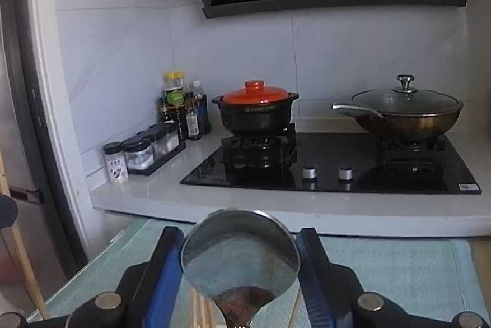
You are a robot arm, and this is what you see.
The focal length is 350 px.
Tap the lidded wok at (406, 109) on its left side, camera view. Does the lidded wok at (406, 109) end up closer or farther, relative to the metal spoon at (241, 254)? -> Farther.
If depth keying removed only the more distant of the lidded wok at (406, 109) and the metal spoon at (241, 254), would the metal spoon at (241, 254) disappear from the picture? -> No.
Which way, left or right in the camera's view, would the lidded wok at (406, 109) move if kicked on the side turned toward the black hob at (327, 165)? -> Right.
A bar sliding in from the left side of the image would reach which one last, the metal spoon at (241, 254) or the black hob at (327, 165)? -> The black hob.
